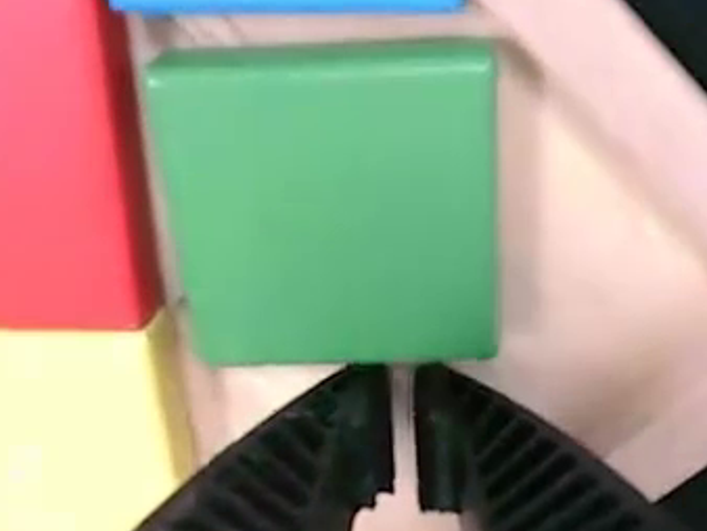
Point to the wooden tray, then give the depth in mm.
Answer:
(697,203), 100 mm

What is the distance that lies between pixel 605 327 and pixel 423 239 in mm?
28

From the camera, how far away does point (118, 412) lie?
0.12m

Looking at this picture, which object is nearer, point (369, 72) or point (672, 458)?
point (369, 72)

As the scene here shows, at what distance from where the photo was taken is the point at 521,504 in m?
0.10

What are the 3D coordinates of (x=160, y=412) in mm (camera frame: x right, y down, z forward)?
(-24, 18, 122)

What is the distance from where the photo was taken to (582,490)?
0.328 feet

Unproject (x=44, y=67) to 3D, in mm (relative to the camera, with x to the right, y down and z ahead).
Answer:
(-31, -20, 100)

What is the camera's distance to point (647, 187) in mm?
105

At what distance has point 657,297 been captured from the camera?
112mm

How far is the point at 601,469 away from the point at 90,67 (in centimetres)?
6.8

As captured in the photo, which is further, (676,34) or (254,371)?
(254,371)

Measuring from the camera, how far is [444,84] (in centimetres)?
9.4

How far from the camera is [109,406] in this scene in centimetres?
12.2

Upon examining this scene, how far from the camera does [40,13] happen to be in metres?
0.10

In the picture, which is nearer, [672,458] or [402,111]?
[402,111]

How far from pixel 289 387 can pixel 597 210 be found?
0.05 m

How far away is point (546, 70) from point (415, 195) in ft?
0.06
